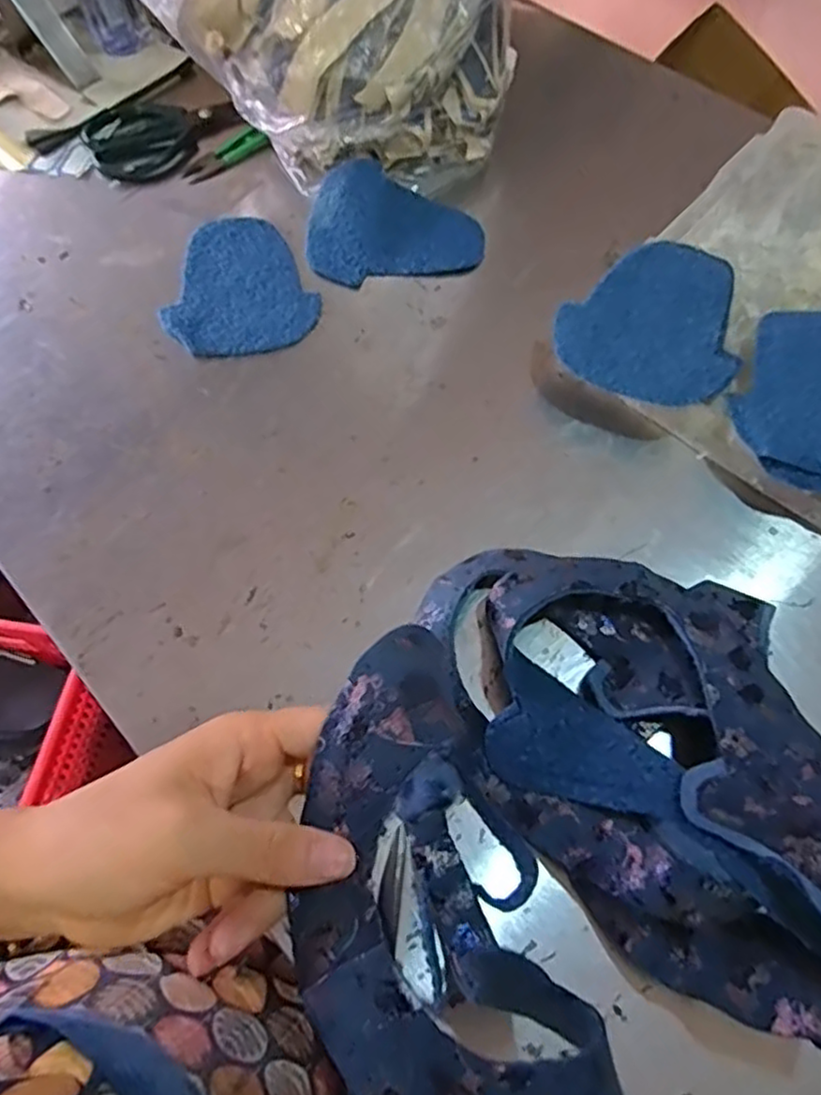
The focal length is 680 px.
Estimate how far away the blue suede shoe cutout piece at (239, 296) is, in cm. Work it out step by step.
Edge pixels: (159, 311), (321, 311)
Real size ≈ 13.8 cm
Apparent size = 321 - 159 = 162 px
Depth = focal length * real size / apparent size = 680 * 13.8 / 162 = 57.9 cm
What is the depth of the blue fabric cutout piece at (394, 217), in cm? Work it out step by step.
Edge pixels: (306, 231), (483, 231)
Real size ≈ 15.4 cm
Apparent size = 483 - 306 = 177 px
Depth = focal length * real size / apparent size = 680 * 15.4 / 177 = 59.2 cm
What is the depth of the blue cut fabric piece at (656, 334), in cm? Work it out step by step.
Edge pixels: (553, 323), (727, 323)
Real size ≈ 13.1 cm
Apparent size = 727 - 553 = 174 px
Depth = focal length * real size / apparent size = 680 * 13.1 / 174 = 51.2 cm
